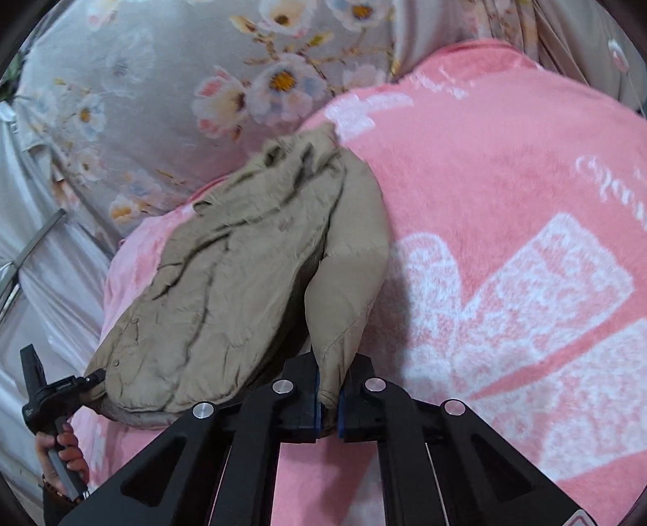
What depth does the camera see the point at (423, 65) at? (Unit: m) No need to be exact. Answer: 0.52 m
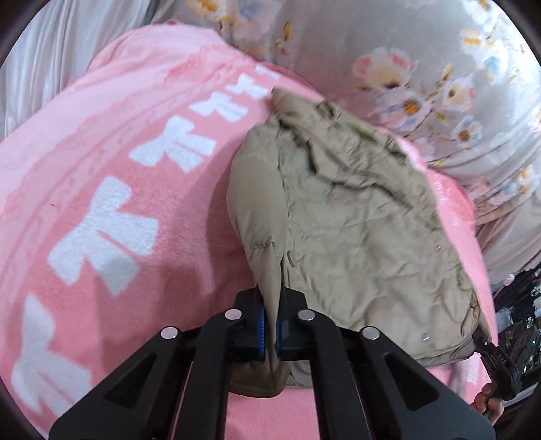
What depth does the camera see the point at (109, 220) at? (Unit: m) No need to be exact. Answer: 0.15 m
